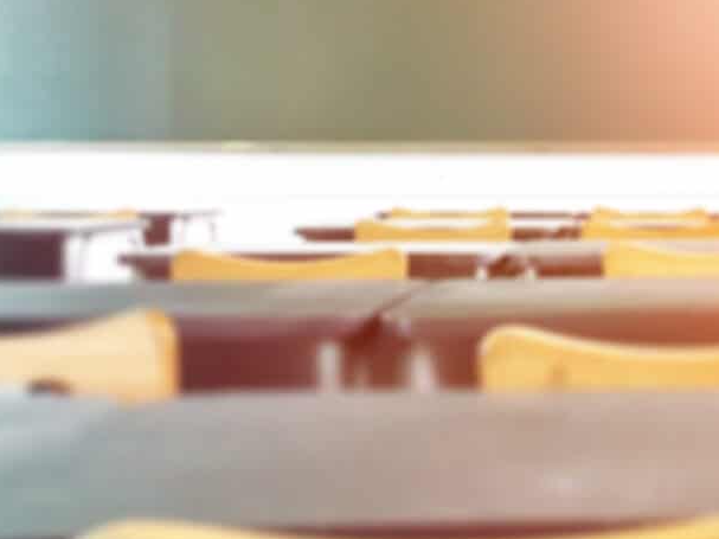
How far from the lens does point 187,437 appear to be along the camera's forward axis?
0.71m

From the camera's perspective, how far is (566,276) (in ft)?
3.52

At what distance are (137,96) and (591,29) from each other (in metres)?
1.14

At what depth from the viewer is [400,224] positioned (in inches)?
38.6

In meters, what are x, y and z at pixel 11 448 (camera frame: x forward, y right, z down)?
(0.70, -0.19, 0.10)

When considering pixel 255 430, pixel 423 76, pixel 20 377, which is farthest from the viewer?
pixel 423 76

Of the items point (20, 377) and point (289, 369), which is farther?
point (289, 369)

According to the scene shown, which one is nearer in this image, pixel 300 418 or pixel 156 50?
pixel 300 418

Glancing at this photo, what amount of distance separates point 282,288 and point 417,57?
97cm

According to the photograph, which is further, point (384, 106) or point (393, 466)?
point (384, 106)

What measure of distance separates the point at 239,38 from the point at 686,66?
809 millimetres

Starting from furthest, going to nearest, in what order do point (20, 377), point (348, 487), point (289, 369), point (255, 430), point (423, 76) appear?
point (423, 76)
point (289, 369)
point (20, 377)
point (255, 430)
point (348, 487)

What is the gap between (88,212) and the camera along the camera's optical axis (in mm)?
1160

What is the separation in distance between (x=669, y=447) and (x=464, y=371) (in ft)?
1.64

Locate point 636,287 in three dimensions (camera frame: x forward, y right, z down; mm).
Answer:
(1093, 255, 16)

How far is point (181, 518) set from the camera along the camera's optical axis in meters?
0.55

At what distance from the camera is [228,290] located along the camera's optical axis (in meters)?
1.17

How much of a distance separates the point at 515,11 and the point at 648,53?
0.33m

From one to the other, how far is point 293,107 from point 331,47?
0.66 m

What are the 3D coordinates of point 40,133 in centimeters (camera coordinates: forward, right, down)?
(140, -36, -15)

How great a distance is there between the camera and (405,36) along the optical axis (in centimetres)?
224

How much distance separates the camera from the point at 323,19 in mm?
2132

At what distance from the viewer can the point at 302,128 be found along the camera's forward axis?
131 centimetres
